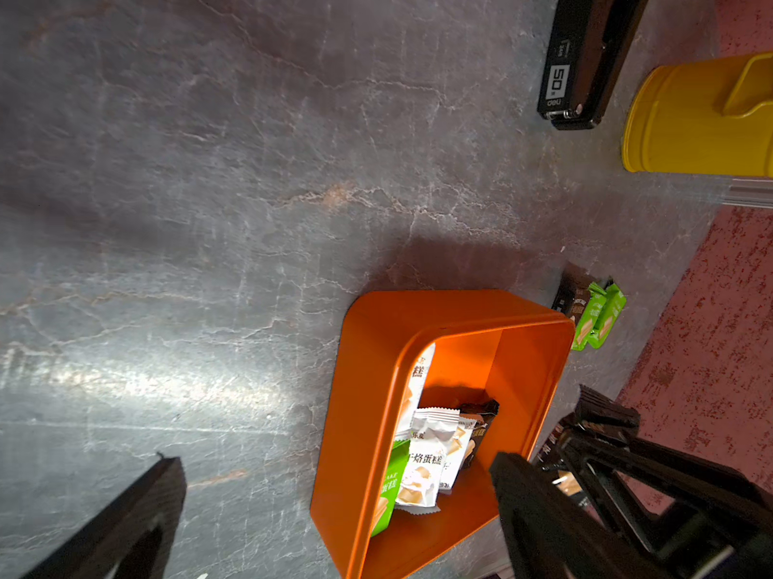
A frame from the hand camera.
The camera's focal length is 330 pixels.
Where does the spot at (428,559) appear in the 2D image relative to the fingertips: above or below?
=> The spot at (428,559) appears below the fingertips in the 2D image.
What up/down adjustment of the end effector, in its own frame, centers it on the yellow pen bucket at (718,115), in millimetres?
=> Shift 86 mm up.
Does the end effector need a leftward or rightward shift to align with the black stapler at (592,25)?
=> I'm going with right.
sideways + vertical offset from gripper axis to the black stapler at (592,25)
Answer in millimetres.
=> It's 162 mm right and 135 mm up.
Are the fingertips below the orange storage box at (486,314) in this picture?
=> Yep.
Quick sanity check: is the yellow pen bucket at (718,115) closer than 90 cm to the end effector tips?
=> Yep.
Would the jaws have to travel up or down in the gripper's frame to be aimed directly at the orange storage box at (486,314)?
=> Go down.
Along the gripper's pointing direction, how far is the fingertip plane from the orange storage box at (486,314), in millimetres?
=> Around 115 mm to go.
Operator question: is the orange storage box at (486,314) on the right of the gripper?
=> Yep.
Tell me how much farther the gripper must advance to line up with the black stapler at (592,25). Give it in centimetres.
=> Close to 19.4 cm.
